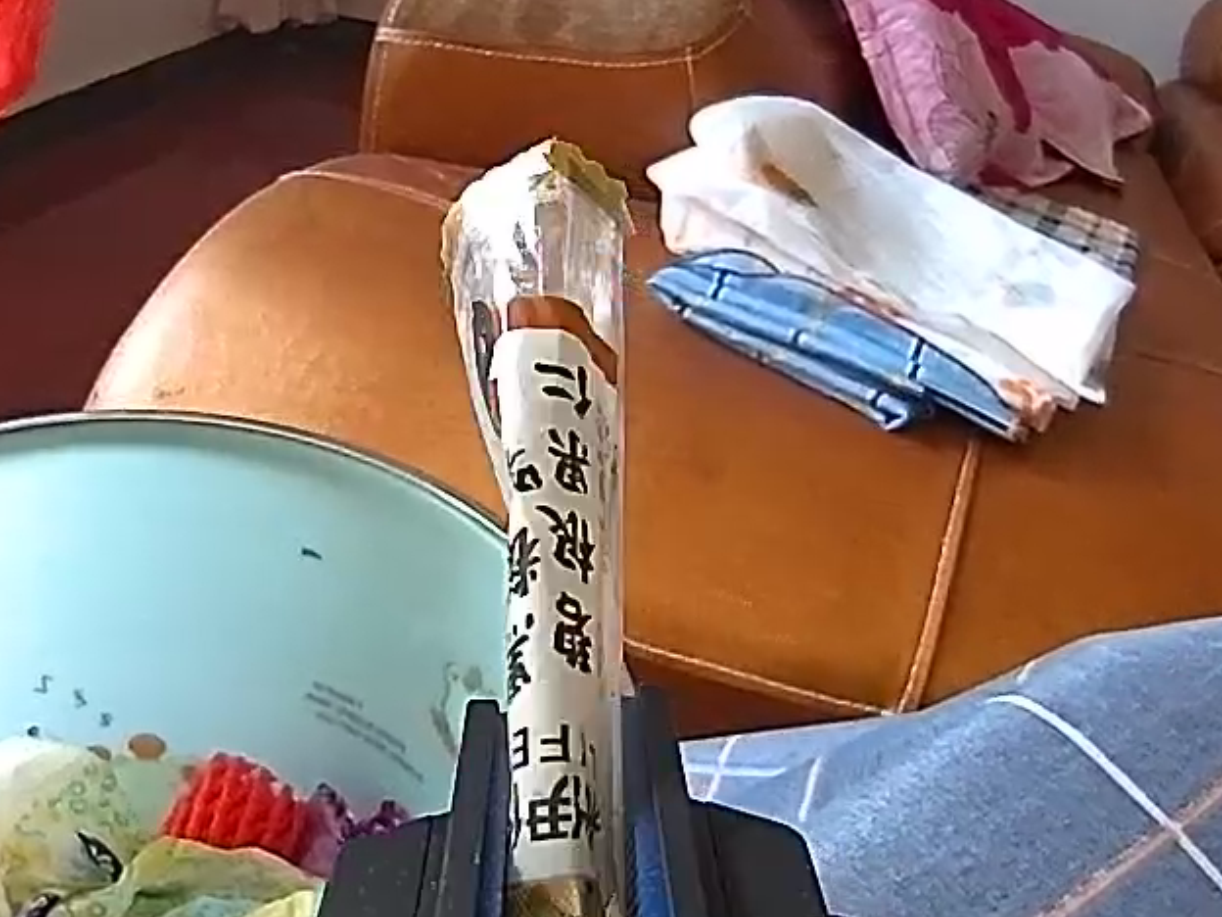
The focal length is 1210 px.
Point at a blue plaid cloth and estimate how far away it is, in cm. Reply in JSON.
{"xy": [733, 296], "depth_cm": 87.6}
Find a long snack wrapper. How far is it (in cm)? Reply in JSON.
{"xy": [537, 241], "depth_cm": 13.9}
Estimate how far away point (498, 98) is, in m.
1.14
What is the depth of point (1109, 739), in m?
0.24
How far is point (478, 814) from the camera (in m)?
0.10
